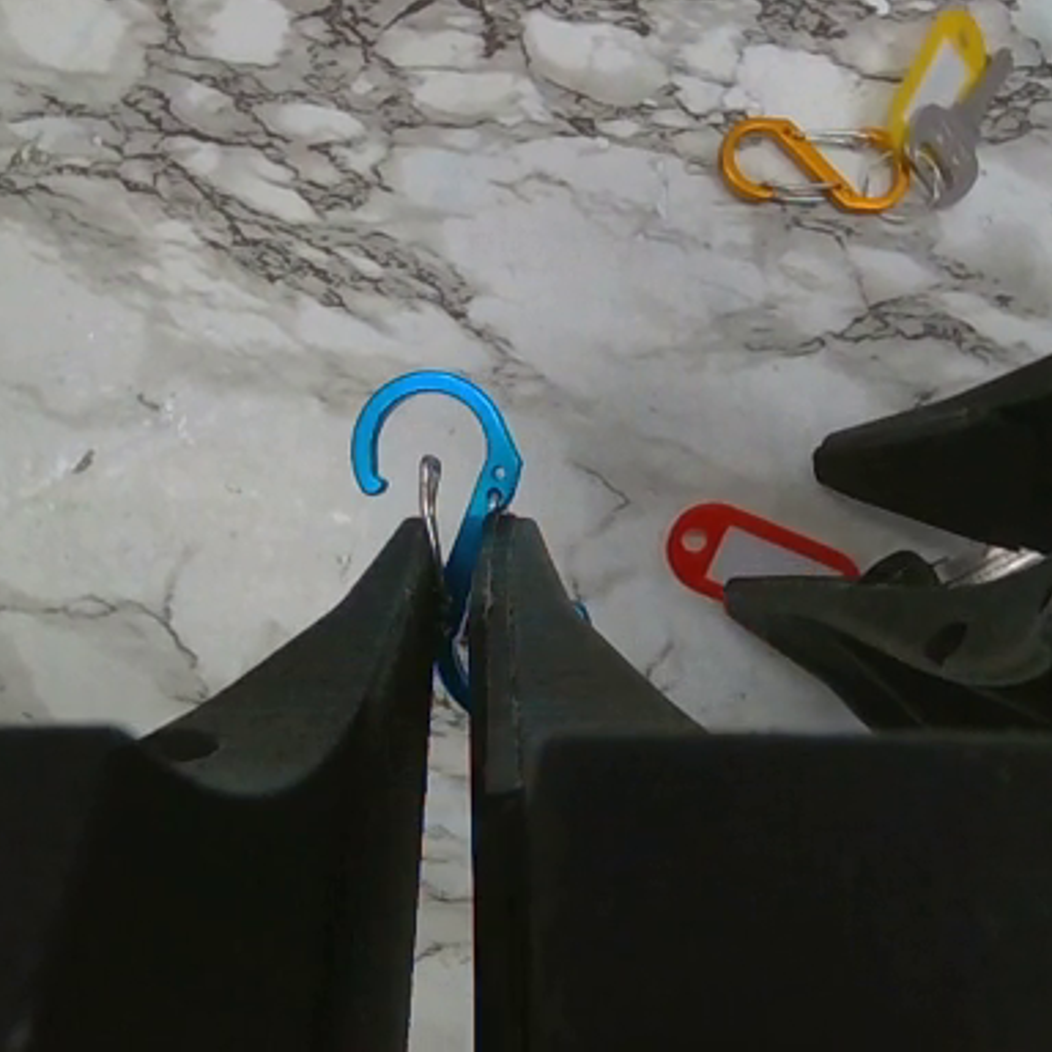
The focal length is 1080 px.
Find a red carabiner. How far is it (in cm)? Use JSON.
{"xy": [697, 538], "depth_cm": 25.7}
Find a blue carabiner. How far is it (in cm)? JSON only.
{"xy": [494, 489], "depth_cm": 14.6}
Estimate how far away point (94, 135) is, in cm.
26.4
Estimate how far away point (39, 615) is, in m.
0.241
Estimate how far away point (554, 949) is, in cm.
3.0
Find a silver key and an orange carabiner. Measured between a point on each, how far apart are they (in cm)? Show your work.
Silver key: at (938, 132), depth ~ 28.3 cm
Orange carabiner: at (762, 127), depth ~ 27.9 cm
Gap in the image plane ~ 4.7 cm
Depth gap = 28.3 - 27.9 = 0.4 cm
Total distance = sqrt(gap in the image plane**2 + depth gap**2) = sqrt(4.7**2 + 0.4**2) = 4.7 cm
